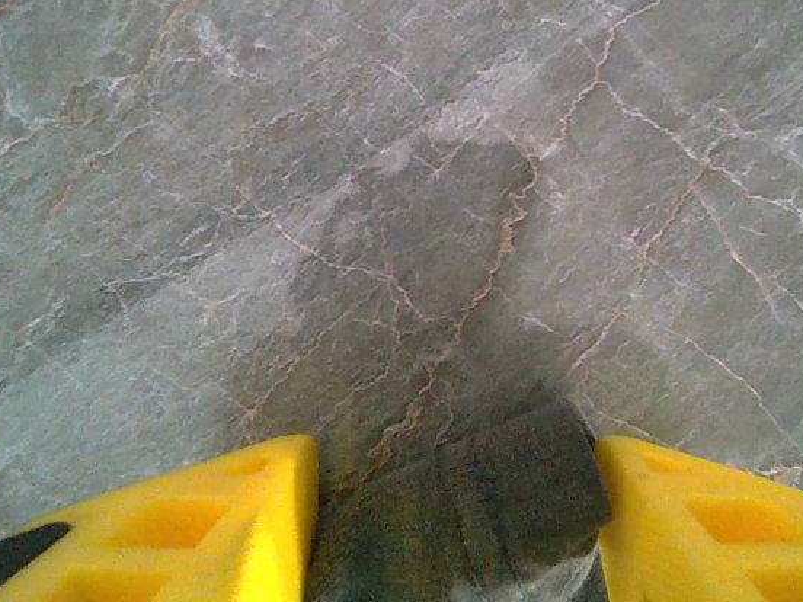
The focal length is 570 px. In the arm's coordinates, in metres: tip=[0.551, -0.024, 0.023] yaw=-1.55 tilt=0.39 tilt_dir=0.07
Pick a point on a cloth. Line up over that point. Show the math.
Cloth: at (479, 506)
Where the gripper would land: (457, 462)
Offset right in the image ≈ 0.004 m
Offset up in the image ≈ -0.006 m
Image right, in the arm's axes = (cos(yaw), sin(yaw)) = (cos(-1.55), sin(-1.55)) = (0.021, -1.000)
Image up, in the arm's axes = (-sin(yaw), cos(yaw)) = (1.000, 0.021)
Move = offset right × image right + offset up × image up = 0.004 × (0.021, -1.000) + (-0.006) × (1.000, 0.021) = (-0.006, -0.004) m
New position = tip + move = (0.551, -0.024) + (-0.006, -0.004) = (0.545, -0.028) m
Length of the move = √((-0.006)² + (-0.004)²) = 0.007 m
Lined up already (within 0.02 m)? 0.007 < 0.02, so yes
